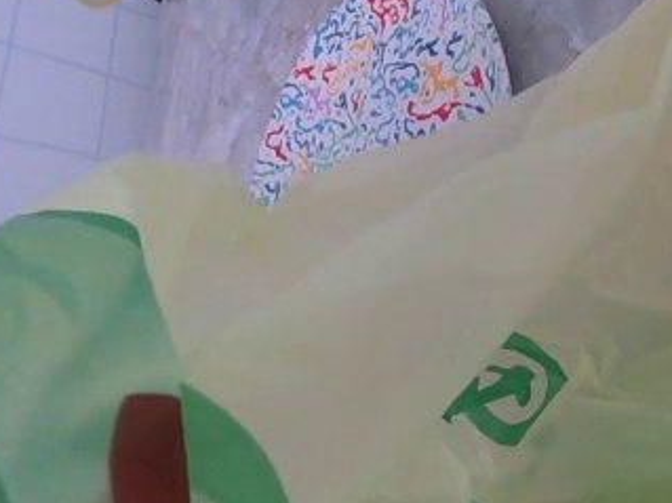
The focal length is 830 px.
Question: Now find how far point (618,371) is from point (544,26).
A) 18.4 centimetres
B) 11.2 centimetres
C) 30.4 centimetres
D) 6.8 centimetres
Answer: A

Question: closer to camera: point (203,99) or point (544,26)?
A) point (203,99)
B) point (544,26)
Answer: B

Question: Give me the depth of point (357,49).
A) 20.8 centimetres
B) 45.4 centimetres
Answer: B

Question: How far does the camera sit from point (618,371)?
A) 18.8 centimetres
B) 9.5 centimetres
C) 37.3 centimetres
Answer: A

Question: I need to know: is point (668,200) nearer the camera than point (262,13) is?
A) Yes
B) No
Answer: A

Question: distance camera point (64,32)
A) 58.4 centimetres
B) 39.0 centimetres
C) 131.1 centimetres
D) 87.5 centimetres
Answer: D

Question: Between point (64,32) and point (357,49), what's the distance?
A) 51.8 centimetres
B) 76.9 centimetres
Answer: A

